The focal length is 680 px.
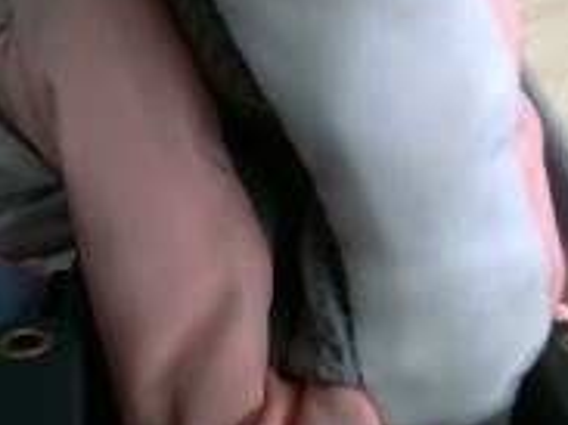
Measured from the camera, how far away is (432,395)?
69 mm

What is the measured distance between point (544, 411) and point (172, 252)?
39 mm

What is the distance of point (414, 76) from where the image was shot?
0.199ft

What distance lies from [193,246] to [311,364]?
0.017 meters

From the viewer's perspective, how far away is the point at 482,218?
0.219 feet

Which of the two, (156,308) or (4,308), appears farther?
(4,308)

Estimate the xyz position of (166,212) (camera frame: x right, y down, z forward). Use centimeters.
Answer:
(-1.2, 0.0, 6.8)

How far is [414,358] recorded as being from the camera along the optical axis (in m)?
0.068

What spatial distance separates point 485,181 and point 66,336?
0.046 meters

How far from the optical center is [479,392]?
70mm

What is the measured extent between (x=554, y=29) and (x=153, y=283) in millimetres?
292

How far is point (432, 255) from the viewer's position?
6.6 centimetres

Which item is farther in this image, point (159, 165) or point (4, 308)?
point (4, 308)

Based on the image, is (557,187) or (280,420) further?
(557,187)

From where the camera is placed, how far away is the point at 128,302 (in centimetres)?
6.8

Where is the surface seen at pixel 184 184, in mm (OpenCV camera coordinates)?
(-10, -3, 68)

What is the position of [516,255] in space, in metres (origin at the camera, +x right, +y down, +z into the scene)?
(0.023, 0.004, 0.070)

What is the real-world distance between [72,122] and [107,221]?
0.036 feet

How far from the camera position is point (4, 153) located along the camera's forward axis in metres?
0.085

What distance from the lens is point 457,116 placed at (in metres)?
0.063
